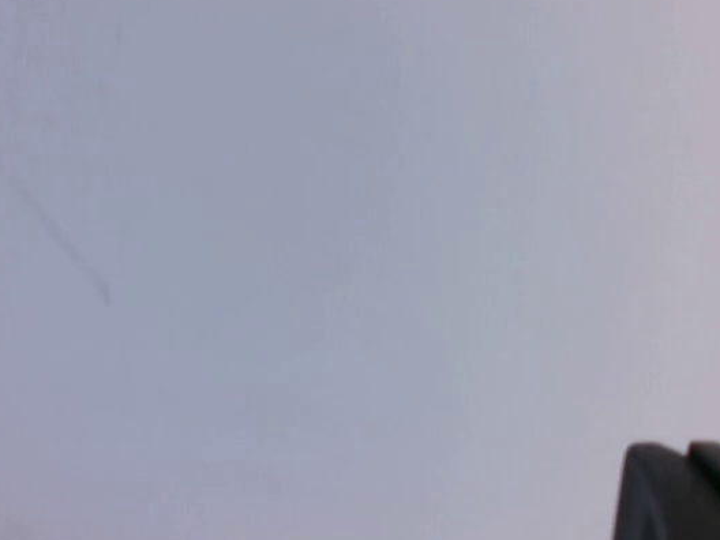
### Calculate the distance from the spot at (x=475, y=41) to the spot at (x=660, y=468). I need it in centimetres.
Roughly 44.6 cm

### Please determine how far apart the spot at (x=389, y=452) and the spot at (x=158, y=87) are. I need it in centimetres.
Roughly 30.4 cm

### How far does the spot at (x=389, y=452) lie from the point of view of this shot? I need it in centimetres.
Roughly 61.3 cm

